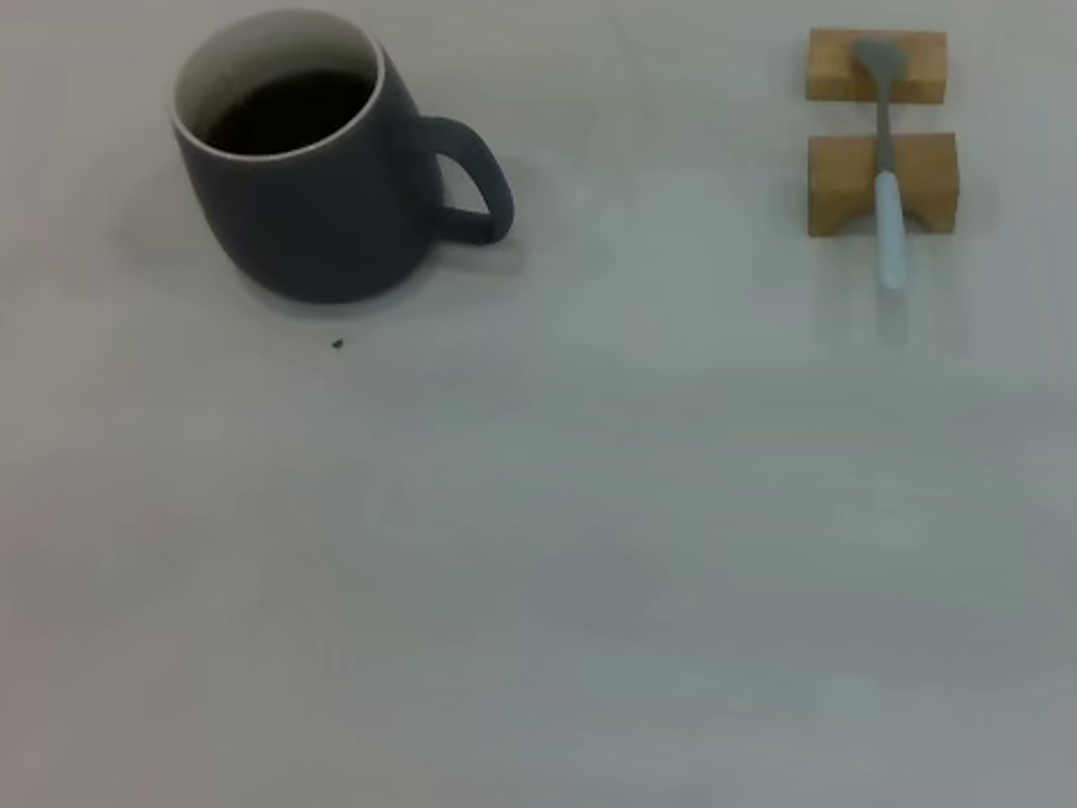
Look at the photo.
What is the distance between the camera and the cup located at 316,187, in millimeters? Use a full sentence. The cup located at 316,187 has a depth from the camera of 532 mm.
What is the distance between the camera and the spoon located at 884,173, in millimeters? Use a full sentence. The spoon located at 884,173 has a depth from the camera of 576 mm.
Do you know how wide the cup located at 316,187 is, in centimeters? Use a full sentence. The physical width of the cup located at 316,187 comes out to 9.2 cm.
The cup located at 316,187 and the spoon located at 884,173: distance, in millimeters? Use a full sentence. The distance from the cup located at 316,187 to the spoon located at 884,173 is 225 mm.
